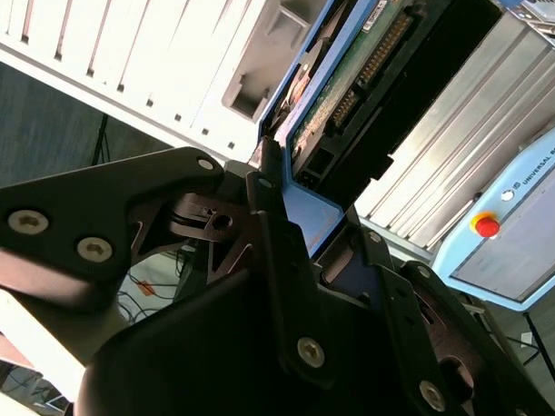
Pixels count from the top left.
> whats closer to the camera point (212,209) or point (144,17)
That's point (212,209).
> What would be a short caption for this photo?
Robot gripper over a blue-framed electronic device
> I'm checking: the spot @ (350,81) further than 9 centimetres from the camera?
yes
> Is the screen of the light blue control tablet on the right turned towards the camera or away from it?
The tablet's screen is turned towards the camera.
> Estimate depth: point (473,282).
It's 58.5 centimetres away.
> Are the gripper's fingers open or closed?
Closed or nearly closed
> Find the distance between the spot @ (350,81) and point (144,17).
Looks like 38.9 centimetres.
